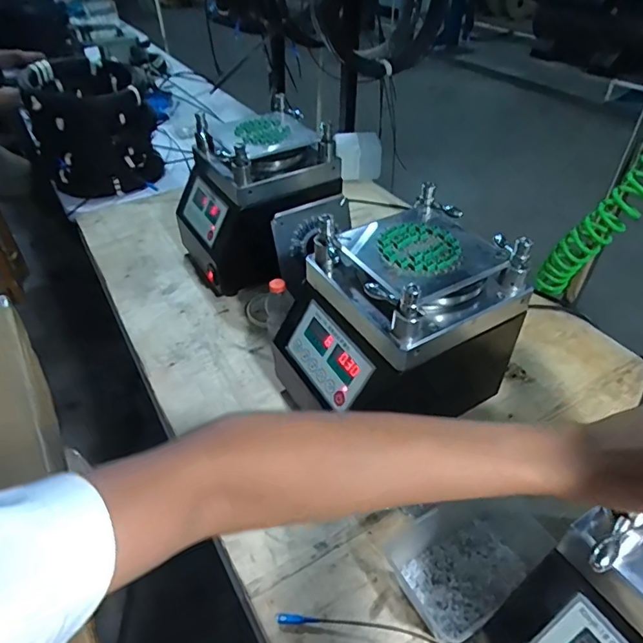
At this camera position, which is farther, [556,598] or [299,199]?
[299,199]

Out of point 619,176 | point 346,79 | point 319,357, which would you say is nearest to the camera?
point 319,357

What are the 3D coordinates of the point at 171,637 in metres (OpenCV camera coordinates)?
(-0.356, 0.749, 1.159)

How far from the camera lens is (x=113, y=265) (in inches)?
42.49

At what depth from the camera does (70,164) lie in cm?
133.6

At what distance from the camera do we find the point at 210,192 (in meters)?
0.95

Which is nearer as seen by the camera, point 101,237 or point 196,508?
point 196,508

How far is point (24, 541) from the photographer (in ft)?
0.71

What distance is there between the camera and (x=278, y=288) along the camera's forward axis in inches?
31.51

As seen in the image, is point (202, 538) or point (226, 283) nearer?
point (202, 538)

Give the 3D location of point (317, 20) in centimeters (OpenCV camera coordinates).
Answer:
(-0.9, -73.1, 118.8)

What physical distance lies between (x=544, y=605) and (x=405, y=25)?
131.9cm

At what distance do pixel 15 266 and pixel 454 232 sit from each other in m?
2.48

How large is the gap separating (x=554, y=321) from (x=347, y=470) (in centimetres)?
72.5

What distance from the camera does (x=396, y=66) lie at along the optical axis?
1278 millimetres

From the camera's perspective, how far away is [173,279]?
105.1 cm

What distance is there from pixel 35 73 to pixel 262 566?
1.36m

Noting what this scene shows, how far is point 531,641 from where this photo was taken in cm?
42.4

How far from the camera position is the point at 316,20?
3.922 feet

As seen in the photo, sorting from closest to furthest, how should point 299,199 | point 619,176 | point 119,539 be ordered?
point 119,539, point 619,176, point 299,199

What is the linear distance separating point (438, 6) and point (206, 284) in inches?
37.81

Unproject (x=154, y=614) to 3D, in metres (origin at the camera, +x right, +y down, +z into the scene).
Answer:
(-0.400, 0.701, 1.172)

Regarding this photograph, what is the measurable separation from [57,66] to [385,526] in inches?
60.29
